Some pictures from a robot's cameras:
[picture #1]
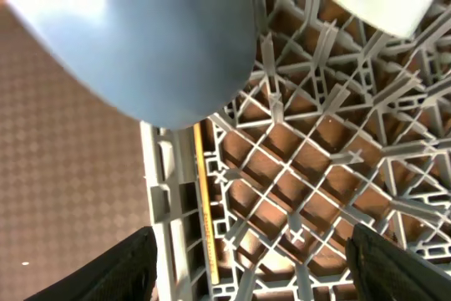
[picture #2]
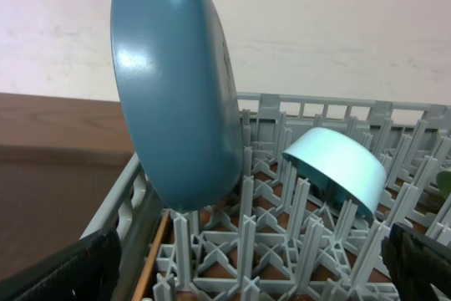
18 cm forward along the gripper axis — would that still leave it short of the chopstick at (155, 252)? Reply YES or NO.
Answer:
NO.
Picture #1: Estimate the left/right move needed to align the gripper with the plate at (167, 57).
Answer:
Left by 3.6 cm.
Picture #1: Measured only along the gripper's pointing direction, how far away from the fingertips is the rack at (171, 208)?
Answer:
12.1 cm.
